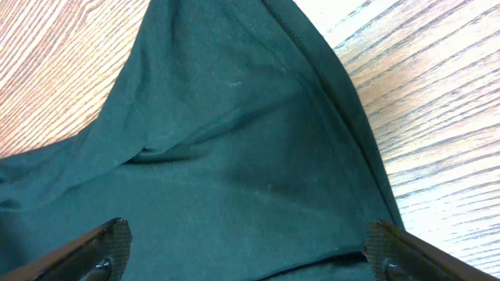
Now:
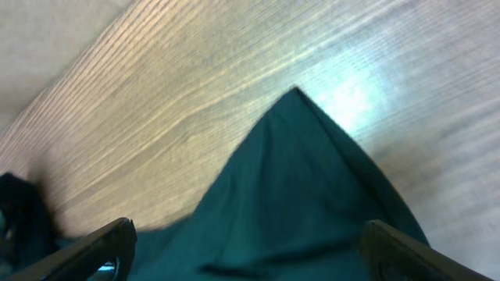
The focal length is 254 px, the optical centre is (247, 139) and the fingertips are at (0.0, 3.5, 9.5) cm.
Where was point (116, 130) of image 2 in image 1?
out of view
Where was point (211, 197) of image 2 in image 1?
[122, 78]
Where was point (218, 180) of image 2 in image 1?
[128, 59]
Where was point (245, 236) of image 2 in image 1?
[167, 115]
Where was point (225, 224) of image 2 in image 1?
[143, 105]
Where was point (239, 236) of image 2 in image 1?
[160, 116]
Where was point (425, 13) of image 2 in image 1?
out of view
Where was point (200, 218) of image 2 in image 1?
[116, 106]
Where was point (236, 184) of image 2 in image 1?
[147, 59]
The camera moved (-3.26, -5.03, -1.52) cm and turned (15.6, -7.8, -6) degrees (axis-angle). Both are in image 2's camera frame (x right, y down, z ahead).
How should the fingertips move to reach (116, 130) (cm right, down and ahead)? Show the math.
Same point in image 1: out of view, so can't triangulate
Depth by eye ≈ 29.7 cm
Right of the camera ≈ -15.5 cm
Down from the camera ≈ -1.0 cm
Offset = (right, down, depth) - fingertips = (-15.5, -1.0, 29.7) - (0.0, 3.5, 9.5) = (-15.5, -4.5, 20.2) cm
Is that point where the fingertips would close? no
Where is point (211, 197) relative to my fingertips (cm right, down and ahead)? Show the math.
Same point in image 1: (122, 78)
Lens distortion: small
With the camera's turn undone = (122, 78) rotated by (-15.6, 7.8, 6) degrees = (169, 140)
Shift in y = 140 - 197 = -57 px
Pixels from centre = 140 - 139 = 1 px
Depth = (focal length · move down - pixels from centre · move ahead) / shift = (254 · (-5.03) - 1 · (-1.52)) / (-57) = (-1277.62 - (-1.52)) / (-57) = -1276.1 / (-57) = 22.4 cm
Right of the camera = (x - centre x) · depth / focal length = (211 - 247) · 22.4 / 254 = -3.2 cm
Down from the camera = (y - centre y) · depth / focal length = (197 - 139) · 22.4 / 254 = 5.1 cm
Offset = (right, down, depth) - fingertips = (-3.2, 5.1, 22.4) - (0.0, 3.5, 9.5) = (-3.2, 1.6, 12.9) cm
Is that point where the fingertips would close? no
